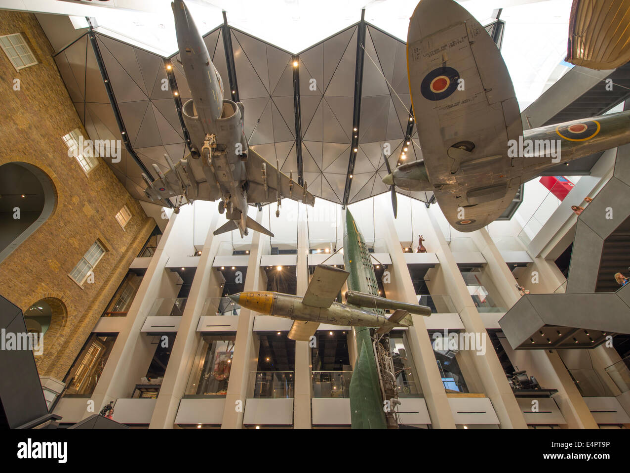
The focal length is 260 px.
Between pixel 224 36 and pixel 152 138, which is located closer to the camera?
pixel 224 36

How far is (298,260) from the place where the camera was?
646 inches

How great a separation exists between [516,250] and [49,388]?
2710 centimetres

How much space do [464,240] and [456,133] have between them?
1458 centimetres

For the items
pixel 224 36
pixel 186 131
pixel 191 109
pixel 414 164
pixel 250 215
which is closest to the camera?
pixel 414 164

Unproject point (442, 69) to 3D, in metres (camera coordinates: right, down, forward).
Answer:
(2.72, -3.56, 5.55)

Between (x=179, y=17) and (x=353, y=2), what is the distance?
649 cm

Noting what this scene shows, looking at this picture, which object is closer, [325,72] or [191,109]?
[191,109]

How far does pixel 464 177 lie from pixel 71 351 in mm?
18746

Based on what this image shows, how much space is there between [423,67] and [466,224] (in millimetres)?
5868

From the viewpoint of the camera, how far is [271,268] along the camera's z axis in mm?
17278

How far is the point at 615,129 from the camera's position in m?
7.10

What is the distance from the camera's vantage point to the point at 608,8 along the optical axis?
174 inches

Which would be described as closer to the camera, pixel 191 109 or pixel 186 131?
pixel 191 109

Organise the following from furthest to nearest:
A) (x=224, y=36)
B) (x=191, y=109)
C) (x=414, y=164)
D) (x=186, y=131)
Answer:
(x=186, y=131)
(x=224, y=36)
(x=191, y=109)
(x=414, y=164)

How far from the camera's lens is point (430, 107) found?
6.06 metres

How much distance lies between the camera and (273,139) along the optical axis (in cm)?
1622

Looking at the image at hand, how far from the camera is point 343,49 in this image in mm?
13256

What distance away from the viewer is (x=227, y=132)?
34.0 feet

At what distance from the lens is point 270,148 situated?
1655 cm

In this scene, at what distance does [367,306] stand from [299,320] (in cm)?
234

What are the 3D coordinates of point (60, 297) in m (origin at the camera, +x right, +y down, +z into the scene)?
(-12.57, 3.03, 12.67)
